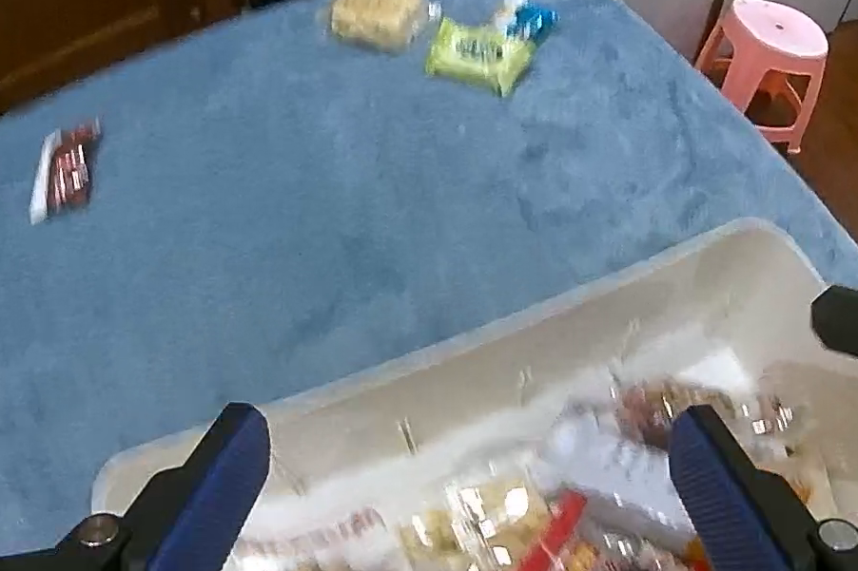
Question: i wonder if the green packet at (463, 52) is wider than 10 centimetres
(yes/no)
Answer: no

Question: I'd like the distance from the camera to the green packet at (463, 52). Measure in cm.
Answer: 41.1 centimetres

